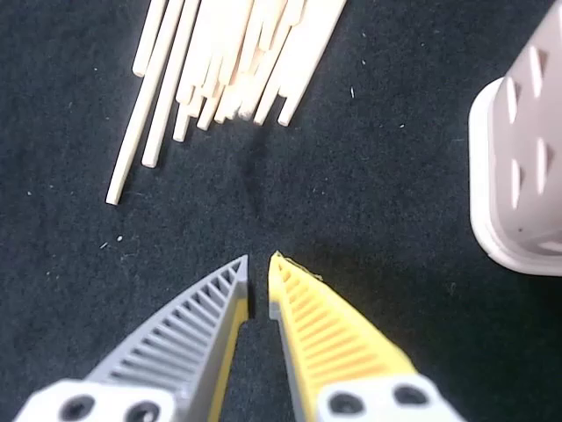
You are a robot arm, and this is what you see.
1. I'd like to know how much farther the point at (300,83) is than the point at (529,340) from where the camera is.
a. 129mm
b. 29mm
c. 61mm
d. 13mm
b
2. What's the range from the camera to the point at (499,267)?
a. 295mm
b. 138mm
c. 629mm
b
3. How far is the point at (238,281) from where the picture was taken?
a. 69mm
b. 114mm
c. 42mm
b
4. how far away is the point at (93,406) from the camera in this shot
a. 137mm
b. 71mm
b
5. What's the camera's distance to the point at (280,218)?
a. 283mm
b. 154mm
b
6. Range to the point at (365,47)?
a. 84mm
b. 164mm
b
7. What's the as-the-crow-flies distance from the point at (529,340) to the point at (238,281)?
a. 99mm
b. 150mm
a
